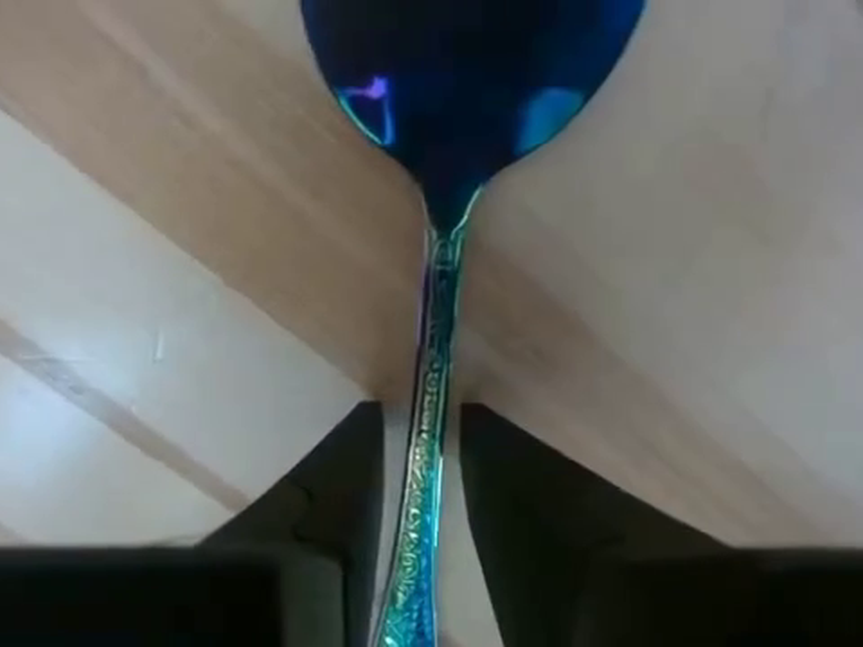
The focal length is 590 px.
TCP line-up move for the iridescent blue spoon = 0.3 cm to the right, 6.0 cm up
